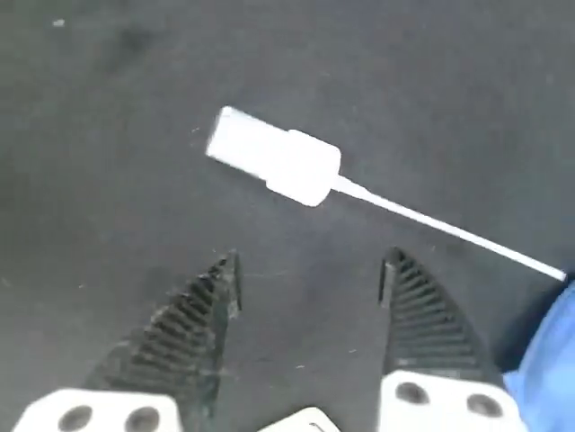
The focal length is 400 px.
Camera-to-point at 548,138 range (millimeters)?
=> 186 mm
How far from the camera would you say the point at 275,278 is (millimeters)?
=> 198 mm
between the point at 468,226 and the point at 264,102 which is further from camera
=> The point at 468,226
Range to the point at 437,413 (millimeters)?
=> 73 mm
Determine whether the point at 212,176 is located at a distance greater than 70 mm from the camera.
=> Yes
Give an estimate of the distance between the point at 437,413 and the point at 468,226. Report lengths in millimeters.
=> 145 mm
Work out how far the point at 338,139 is from the camera's viewpoint. Report lengths in millimeters.
=> 172 mm
Between the point at 338,139 and the point at 212,176, how far is it (millimeters)?
=> 56 mm
